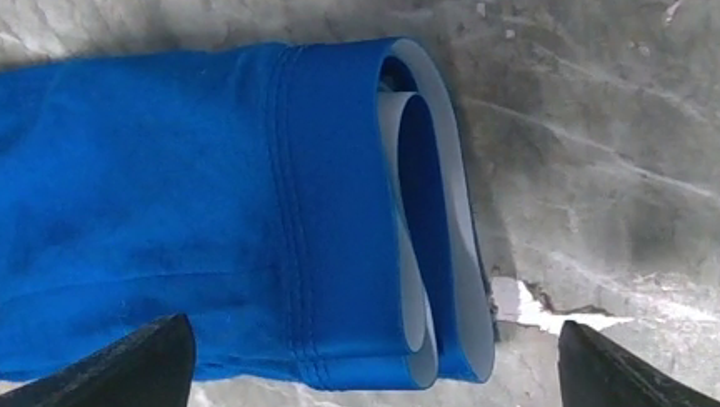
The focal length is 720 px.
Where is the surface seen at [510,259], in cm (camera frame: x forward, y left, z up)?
(17.5, -3.7, -1.4)

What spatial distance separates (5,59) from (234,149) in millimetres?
105

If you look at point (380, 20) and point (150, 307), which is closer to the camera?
point (380, 20)

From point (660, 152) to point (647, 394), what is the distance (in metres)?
0.071

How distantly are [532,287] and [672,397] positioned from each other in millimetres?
80

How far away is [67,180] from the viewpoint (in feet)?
0.665

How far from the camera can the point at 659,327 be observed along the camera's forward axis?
164 mm

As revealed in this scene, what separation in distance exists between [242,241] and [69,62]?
0.073m

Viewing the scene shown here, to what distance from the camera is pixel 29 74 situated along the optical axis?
206 mm

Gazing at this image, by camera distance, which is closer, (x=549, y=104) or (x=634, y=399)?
(x=634, y=399)

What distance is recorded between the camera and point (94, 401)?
10.1 centimetres

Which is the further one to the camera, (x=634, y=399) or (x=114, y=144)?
(x=114, y=144)

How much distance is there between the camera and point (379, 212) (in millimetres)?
141

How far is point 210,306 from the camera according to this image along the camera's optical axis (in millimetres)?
176

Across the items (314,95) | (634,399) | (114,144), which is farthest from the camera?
(114,144)

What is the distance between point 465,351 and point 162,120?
0.090 metres

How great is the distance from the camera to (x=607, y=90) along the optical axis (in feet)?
0.497

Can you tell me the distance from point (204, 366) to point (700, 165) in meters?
0.126

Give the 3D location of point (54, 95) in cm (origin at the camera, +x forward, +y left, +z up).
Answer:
(19.5, 8.0, 2.8)

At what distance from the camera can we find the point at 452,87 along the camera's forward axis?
0.166 meters

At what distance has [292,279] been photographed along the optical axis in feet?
0.508

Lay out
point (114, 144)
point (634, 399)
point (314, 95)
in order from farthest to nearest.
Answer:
point (114, 144) → point (314, 95) → point (634, 399)

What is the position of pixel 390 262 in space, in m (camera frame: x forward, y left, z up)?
(0.142, -0.006, -0.012)
